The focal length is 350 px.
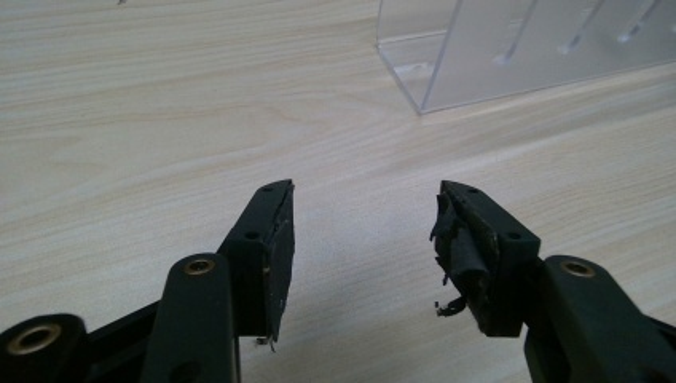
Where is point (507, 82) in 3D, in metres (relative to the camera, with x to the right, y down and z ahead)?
(0.090, -0.058, 0.183)

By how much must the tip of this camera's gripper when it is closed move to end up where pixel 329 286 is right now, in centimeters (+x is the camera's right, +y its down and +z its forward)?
(-1.3, 2.9, 1.9)

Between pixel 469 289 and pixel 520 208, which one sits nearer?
pixel 469 289

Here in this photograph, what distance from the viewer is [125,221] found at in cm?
14.2

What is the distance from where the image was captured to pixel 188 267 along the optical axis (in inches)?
2.73

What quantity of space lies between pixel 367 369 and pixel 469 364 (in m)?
0.036

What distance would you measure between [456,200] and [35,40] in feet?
0.824

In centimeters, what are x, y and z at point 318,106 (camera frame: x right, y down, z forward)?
(-1.1, -4.5, 18.4)

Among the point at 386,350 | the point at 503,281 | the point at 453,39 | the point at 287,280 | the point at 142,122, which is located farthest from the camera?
the point at 142,122

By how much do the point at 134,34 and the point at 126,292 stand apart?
16.3 cm

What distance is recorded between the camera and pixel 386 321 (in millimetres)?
126

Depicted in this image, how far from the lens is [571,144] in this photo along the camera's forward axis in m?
0.179

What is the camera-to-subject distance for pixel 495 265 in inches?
2.89

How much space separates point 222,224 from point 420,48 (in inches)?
6.23

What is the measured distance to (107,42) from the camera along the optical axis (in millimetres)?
204

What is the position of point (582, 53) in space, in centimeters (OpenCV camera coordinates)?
(12.9, -7.3, 18.1)

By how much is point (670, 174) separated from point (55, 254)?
0.280 m

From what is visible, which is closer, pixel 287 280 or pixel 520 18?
pixel 287 280

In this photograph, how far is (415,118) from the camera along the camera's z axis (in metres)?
0.183

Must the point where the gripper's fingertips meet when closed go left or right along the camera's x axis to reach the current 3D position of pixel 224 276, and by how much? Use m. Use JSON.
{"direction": "left", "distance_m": 0.031}

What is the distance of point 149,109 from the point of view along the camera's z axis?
0.578 feet

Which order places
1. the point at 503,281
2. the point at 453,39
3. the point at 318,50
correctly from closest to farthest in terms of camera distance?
the point at 503,281 → the point at 453,39 → the point at 318,50

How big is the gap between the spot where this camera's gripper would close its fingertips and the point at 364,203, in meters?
0.039

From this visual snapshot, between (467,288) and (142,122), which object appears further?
(142,122)

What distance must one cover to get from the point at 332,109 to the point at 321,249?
0.261 feet

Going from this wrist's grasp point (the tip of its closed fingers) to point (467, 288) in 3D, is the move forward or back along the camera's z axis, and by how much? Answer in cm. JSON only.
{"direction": "back", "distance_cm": 3.2}

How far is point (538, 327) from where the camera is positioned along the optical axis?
0.223ft
